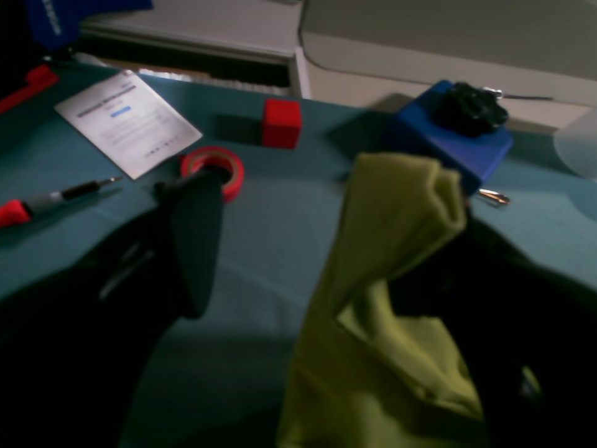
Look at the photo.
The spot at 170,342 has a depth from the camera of 214 millimetres.
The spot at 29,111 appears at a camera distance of 274 millimetres.
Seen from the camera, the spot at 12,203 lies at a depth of 226 millimetres.
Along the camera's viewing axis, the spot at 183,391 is 203 millimetres out.
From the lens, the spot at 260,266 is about 248 millimetres away.
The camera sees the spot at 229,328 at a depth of 224 millimetres.
